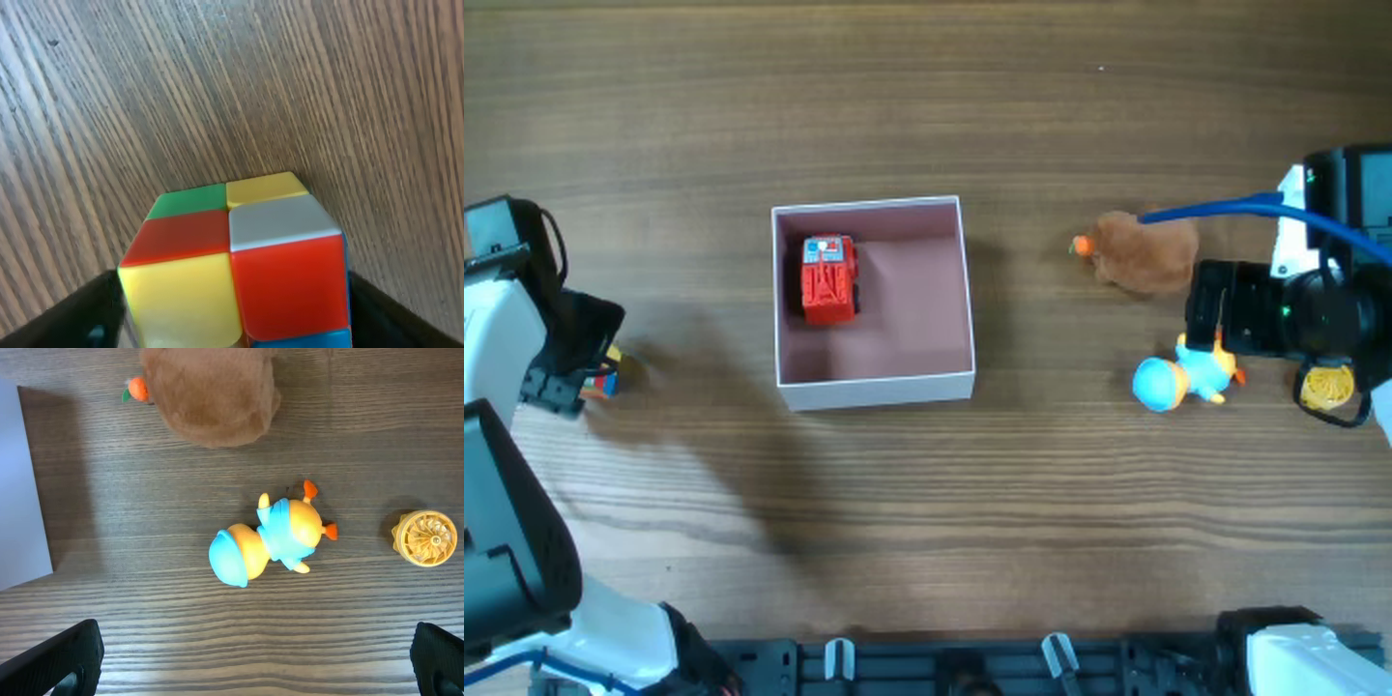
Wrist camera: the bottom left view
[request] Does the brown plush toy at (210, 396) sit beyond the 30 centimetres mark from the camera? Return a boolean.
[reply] false
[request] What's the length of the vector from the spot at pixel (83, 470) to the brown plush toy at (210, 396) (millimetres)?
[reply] around 172 millimetres
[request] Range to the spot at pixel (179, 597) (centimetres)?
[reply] around 31.9 centimetres
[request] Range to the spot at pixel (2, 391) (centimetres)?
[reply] around 30.0 centimetres
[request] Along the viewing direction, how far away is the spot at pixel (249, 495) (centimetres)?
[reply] around 30.3 centimetres
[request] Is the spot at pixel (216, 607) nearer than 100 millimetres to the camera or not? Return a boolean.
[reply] false
